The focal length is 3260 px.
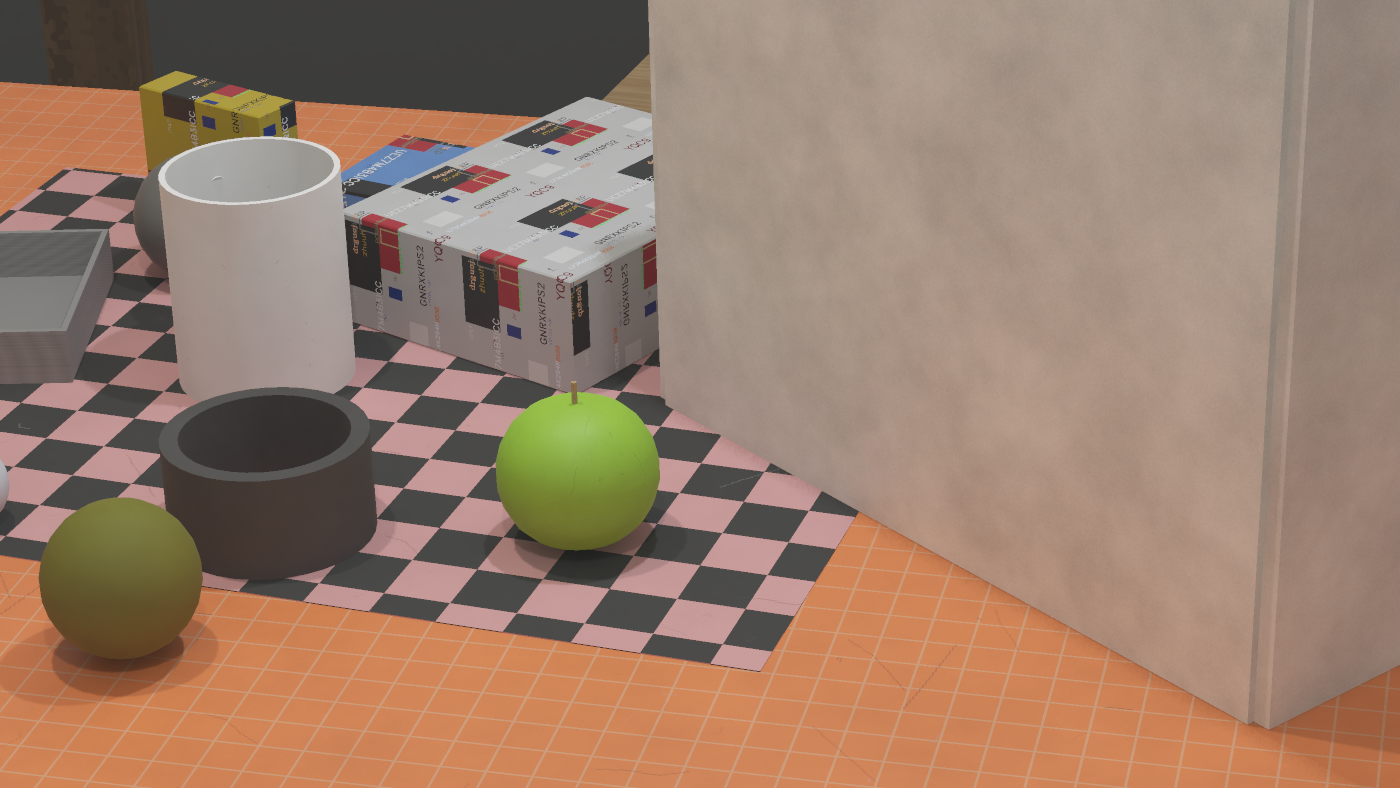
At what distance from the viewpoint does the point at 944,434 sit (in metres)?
1.39

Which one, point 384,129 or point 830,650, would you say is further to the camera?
point 384,129

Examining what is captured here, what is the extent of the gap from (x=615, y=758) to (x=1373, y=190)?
36.4cm

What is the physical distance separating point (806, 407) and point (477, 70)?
2.67 metres

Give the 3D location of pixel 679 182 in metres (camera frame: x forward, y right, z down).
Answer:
(1.493, -0.009, -0.097)

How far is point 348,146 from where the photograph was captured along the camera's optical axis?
6.135 ft

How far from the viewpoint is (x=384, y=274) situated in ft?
5.32

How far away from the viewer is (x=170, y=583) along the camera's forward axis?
1325 mm

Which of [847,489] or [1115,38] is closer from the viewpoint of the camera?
[1115,38]

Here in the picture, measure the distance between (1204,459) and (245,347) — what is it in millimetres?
502

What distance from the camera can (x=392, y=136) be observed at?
1.88m

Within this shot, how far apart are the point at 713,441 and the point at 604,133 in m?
0.26

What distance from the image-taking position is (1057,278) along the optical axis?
130.0 centimetres

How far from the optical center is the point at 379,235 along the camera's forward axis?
1613mm

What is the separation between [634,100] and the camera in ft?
8.82

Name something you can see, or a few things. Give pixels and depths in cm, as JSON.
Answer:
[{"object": "mug", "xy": [258, 266], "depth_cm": 152.8}, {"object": "box", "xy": [521, 250], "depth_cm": 157.6}]

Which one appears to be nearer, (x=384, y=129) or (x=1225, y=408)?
(x=1225, y=408)

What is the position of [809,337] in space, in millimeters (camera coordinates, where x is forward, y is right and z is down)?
(1447, 49, -25)
